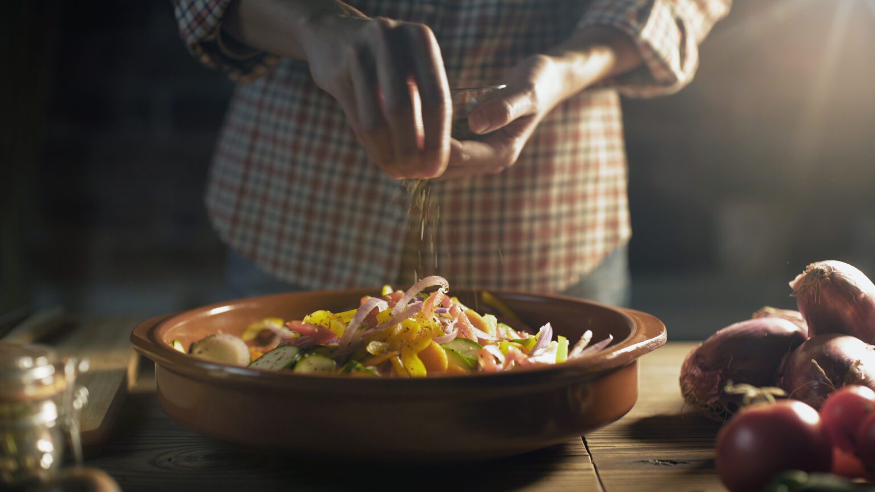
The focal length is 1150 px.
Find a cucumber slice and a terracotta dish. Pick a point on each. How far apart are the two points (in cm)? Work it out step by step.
Cucumber slice: pixel (277, 358), depth ≈ 75.5 cm
Terracotta dish: pixel (397, 402), depth ≈ 65.0 cm
Gap in the image plane ≈ 8.4 cm
Depth gap = 75.5 - 65.0 = 10.5 cm
Distance = √(gap in the image plane² + depth gap²) = √(8.4² + 10.5²) = 13.4 cm
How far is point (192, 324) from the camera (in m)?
0.851
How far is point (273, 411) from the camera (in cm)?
66.4
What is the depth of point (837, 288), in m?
0.792
